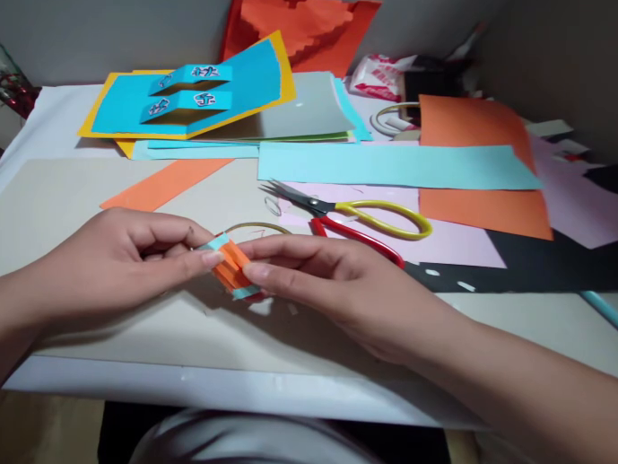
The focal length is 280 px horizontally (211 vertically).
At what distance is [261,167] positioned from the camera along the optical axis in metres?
0.328

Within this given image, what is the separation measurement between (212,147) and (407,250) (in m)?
0.255

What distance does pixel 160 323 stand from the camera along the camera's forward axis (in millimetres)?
212

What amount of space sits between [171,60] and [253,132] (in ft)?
0.876

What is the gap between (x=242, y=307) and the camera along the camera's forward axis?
0.784 feet

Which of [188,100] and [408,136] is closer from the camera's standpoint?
[188,100]

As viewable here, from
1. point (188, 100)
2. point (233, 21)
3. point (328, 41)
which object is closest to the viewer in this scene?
point (188, 100)

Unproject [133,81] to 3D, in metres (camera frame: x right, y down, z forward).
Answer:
(-0.266, -0.322, 0.353)

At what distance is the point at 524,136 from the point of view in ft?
1.394

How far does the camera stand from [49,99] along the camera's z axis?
1.130ft

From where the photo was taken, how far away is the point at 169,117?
32.3 cm

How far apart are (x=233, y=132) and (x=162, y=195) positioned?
6.19 inches

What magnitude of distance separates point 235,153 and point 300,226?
0.489 feet

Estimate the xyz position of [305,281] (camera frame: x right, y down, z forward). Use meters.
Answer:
(-0.004, 0.036, 0.170)

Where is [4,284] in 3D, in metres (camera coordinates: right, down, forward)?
(-0.159, 0.042, 0.110)

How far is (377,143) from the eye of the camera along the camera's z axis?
1.299 ft

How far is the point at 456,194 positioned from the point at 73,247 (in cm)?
36.5

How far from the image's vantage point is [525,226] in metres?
0.353

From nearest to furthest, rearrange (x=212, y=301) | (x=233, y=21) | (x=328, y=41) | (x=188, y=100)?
(x=212, y=301)
(x=188, y=100)
(x=233, y=21)
(x=328, y=41)

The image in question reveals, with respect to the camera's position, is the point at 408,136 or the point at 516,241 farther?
the point at 408,136

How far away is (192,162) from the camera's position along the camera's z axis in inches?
12.20

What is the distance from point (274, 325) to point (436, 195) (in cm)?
24.5
